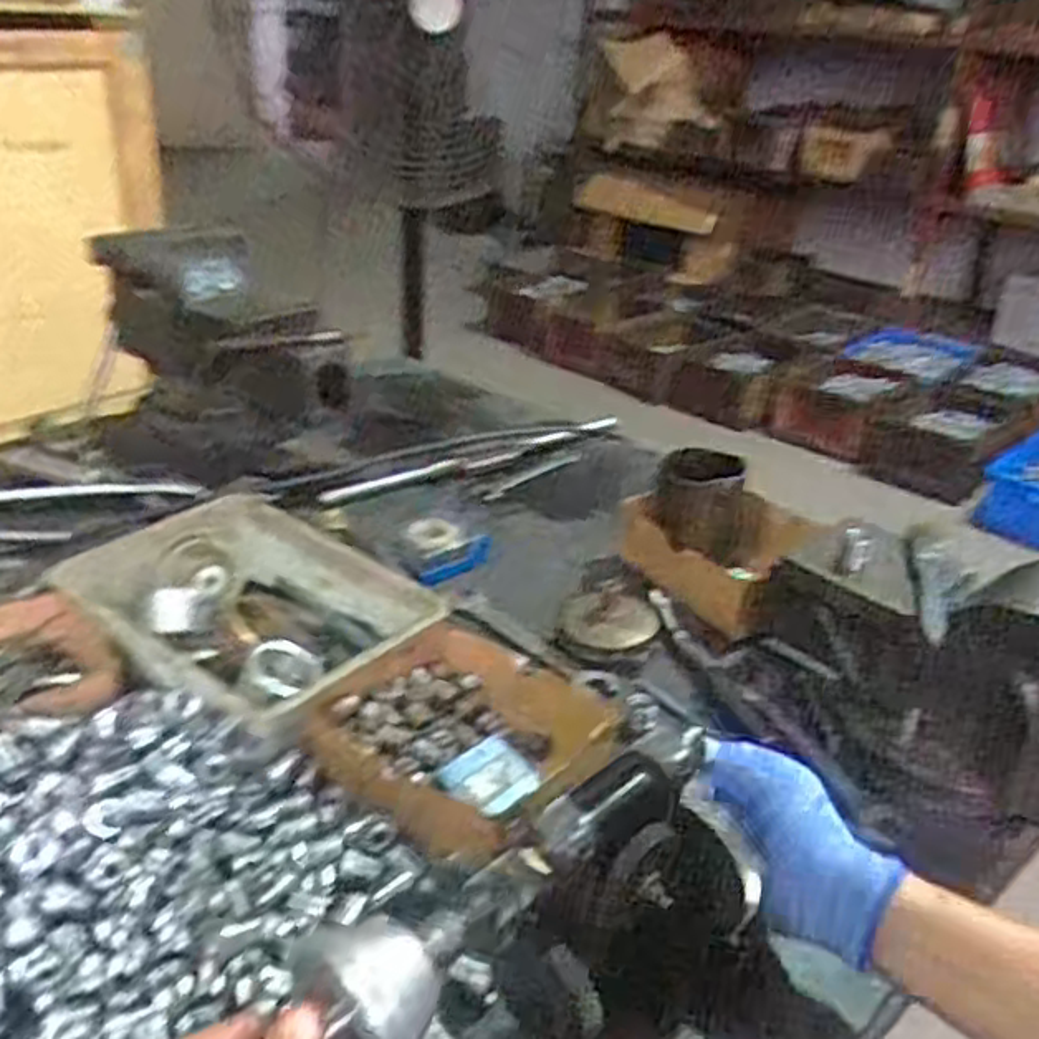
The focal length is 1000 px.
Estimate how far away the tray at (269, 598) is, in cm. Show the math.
Endpoints: (45, 576), (446, 613)
Physical size ≈ 29.6 cm
Apparent size = √((446 − 45)² + (613 − 576)²) = 403 px
Depth = focal length × physical size ÷ apparent size = 1000 × 29.6 ÷ 403 = 73.4 cm
